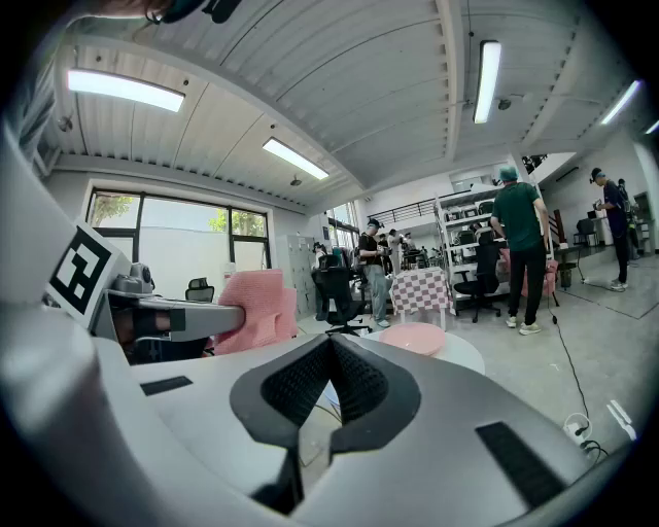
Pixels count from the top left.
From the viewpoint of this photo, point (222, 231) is 2.85 meters away.
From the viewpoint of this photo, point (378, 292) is 2.25 meters away.
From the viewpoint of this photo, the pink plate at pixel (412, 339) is 0.54 meters away.
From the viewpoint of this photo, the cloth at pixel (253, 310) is 0.16 meters away.
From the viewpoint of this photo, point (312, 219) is 4.88 meters away.
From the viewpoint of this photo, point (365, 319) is 2.61 meters away.
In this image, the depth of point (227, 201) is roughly 2.76 meters.
